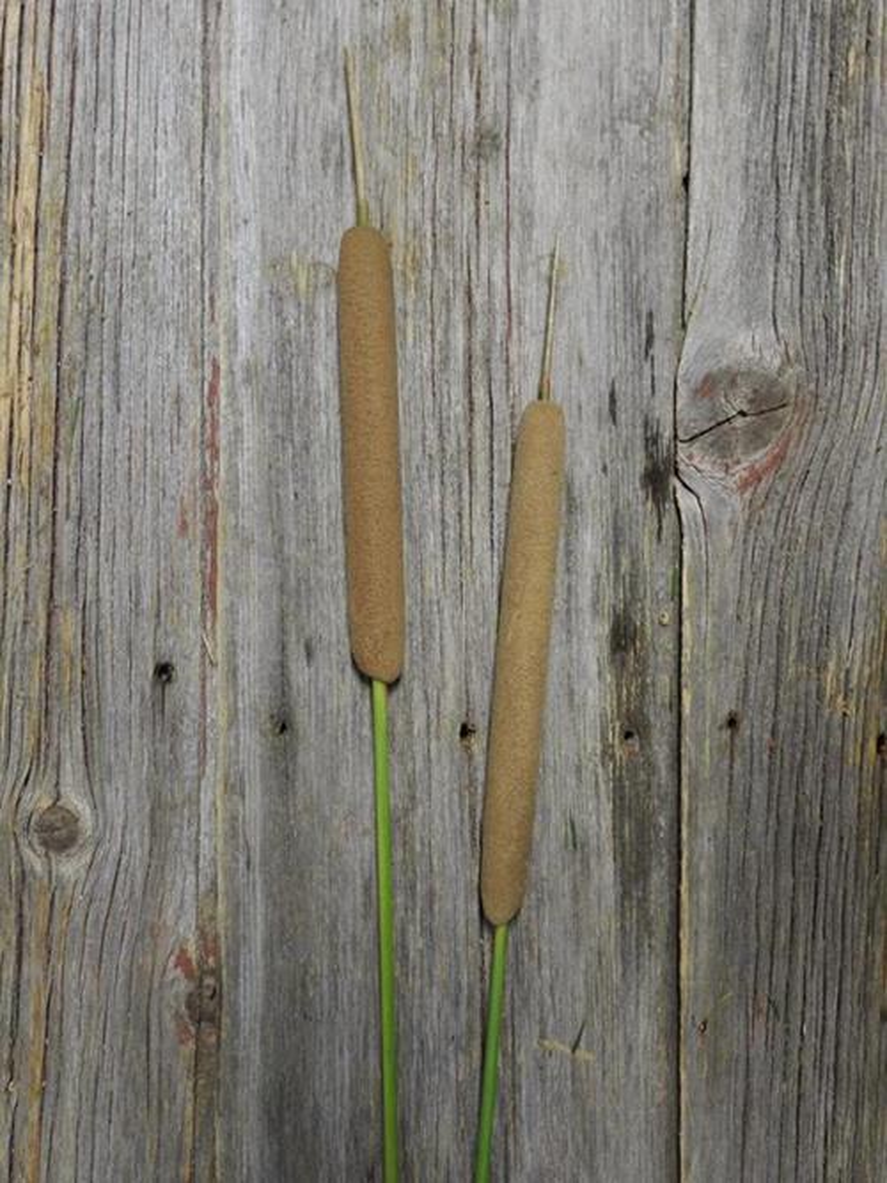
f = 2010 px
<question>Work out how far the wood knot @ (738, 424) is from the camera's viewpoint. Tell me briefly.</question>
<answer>About 71.1cm from the camera.</answer>
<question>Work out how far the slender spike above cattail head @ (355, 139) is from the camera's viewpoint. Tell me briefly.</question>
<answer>About 69.3cm from the camera.</answer>
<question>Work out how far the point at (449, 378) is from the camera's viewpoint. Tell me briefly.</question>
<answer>About 71.6cm from the camera.</answer>
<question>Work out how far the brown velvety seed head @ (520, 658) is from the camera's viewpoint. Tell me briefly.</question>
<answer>About 69.0cm from the camera.</answer>
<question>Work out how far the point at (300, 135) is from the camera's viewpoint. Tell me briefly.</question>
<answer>About 71.2cm from the camera.</answer>
